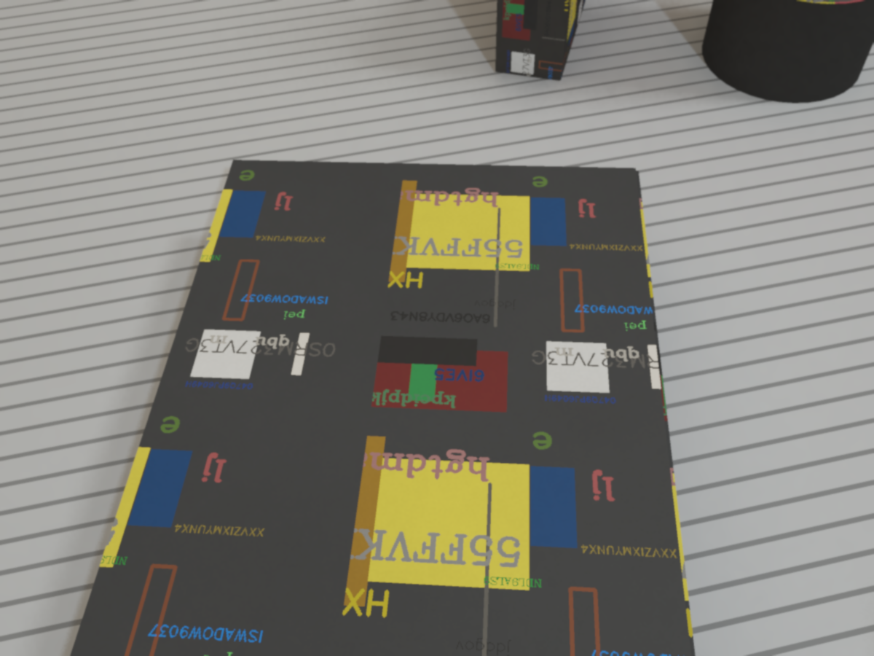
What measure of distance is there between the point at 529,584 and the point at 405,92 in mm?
211

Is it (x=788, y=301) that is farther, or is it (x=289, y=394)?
(x=788, y=301)

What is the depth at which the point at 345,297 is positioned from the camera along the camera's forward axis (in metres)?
0.219

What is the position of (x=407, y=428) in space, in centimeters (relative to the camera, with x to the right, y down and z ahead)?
(-0.7, 2.3, 19.4)

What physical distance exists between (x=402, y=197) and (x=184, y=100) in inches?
5.13

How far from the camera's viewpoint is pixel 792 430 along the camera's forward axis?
0.741 ft

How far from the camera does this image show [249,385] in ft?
0.665

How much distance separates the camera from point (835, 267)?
0.261 m

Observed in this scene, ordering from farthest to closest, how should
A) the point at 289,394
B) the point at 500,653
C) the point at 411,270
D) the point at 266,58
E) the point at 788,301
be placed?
the point at 266,58 → the point at 788,301 → the point at 411,270 → the point at 289,394 → the point at 500,653

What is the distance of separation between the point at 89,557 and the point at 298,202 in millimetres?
109

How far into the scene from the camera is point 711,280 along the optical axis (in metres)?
0.259

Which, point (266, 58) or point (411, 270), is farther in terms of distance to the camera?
point (266, 58)

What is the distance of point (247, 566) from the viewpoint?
0.573 ft

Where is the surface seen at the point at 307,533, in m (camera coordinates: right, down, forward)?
(-0.027, 0.044, 0.179)

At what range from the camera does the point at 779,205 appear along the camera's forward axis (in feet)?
0.914

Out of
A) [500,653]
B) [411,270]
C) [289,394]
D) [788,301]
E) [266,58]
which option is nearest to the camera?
[500,653]

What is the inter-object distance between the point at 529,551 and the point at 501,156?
0.163 meters

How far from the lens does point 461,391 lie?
200 mm

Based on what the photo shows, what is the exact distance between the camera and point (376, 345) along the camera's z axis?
209mm

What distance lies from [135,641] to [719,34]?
0.278 meters

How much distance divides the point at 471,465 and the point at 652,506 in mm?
40

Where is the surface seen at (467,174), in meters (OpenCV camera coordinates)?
(0.009, -0.045, 0.247)

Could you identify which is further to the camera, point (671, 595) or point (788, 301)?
point (788, 301)
